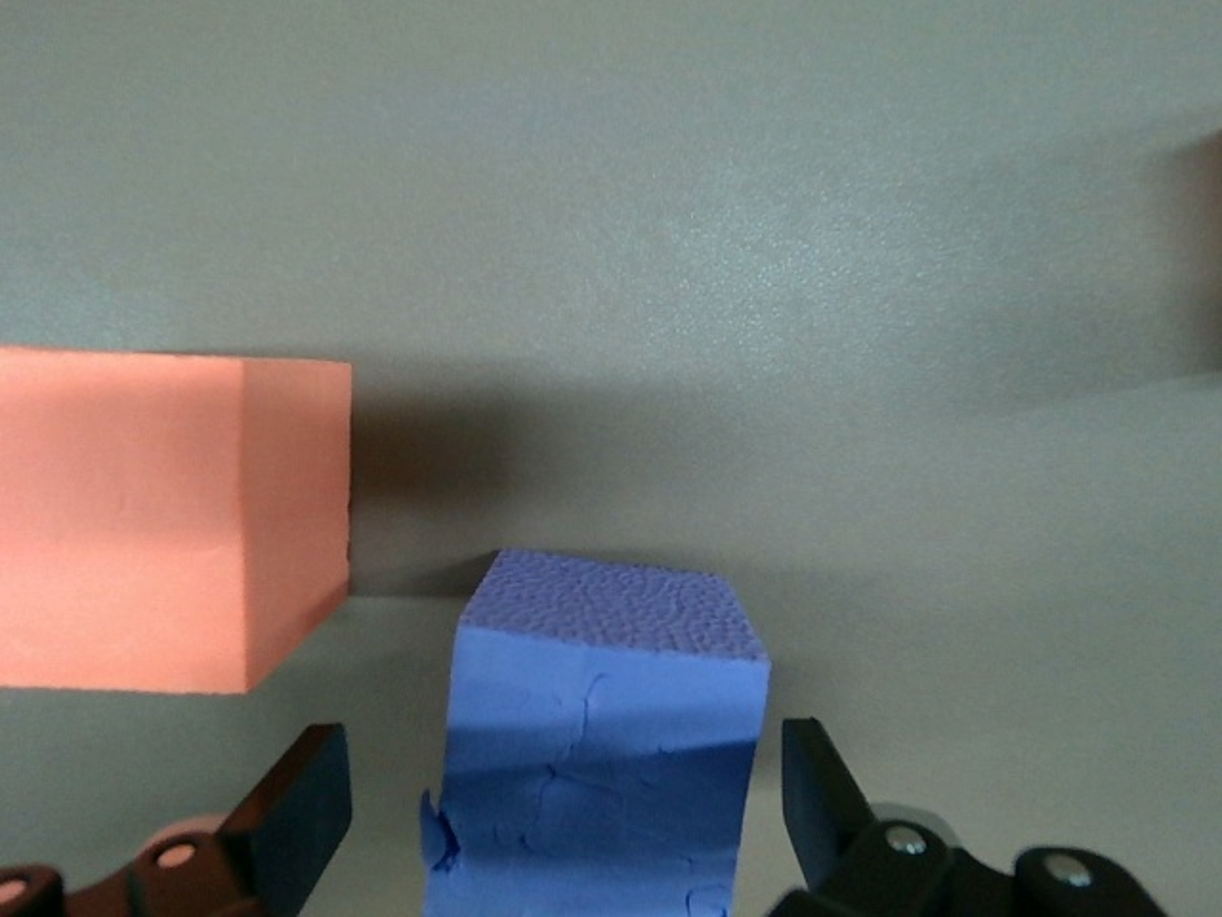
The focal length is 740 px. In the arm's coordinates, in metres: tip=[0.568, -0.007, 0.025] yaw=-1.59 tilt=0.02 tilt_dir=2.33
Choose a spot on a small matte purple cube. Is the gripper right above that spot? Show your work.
Small matte purple cube: pixel (602, 738)
Where the gripper would land: (566, 730)
Gap right in the image ≈ 0.009 m
Gap up in the image ≈ 0.012 m
Image right, in the arm's axes = (cos(yaw), sin(yaw)) = (cos(-1.59), sin(-1.59)) = (-0.019, -1.000)
Image up, in the arm's axes = (-sin(yaw), cos(yaw)) = (1.000, -0.019)
Move = gap right × image right + gap up × image up = 0.009 × (-0.019, -1.000) + 0.012 × (1.000, -0.019) = (0.012, -0.009) m
New position = tip + move = (0.568, -0.007) + (0.012, -0.009) = (0.580, -0.016) m
Distance to move = √(0.012² + (-0.009)²) = 0.015 m
Lined up (within 0.02 m)? 0.015 < 0.02, so yes
